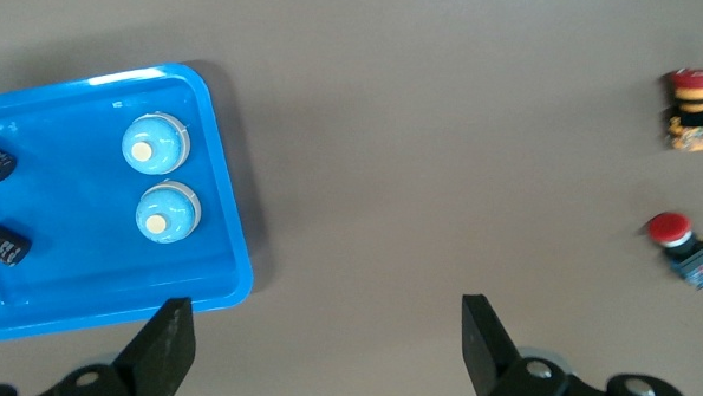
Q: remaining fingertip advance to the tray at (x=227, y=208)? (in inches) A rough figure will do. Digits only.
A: 12
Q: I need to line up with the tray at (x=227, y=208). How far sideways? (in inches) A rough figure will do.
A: left by 5
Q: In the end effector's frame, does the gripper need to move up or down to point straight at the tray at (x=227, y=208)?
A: down
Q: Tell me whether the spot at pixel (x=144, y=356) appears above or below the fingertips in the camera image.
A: below
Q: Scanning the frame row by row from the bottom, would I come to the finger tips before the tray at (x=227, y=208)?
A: yes
